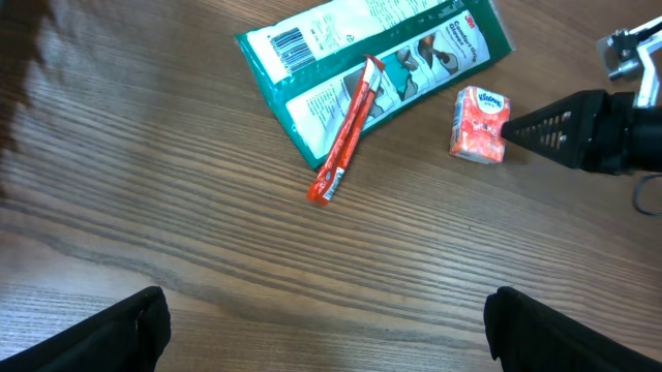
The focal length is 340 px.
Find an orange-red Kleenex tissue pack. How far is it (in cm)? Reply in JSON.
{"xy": [478, 124], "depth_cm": 35.0}
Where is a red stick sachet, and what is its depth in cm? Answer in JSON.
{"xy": [347, 128], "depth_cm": 31.3}
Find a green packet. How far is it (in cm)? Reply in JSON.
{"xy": [301, 94], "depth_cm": 31.2}
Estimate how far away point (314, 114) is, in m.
0.316
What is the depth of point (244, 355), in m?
0.302
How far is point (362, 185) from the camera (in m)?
0.341
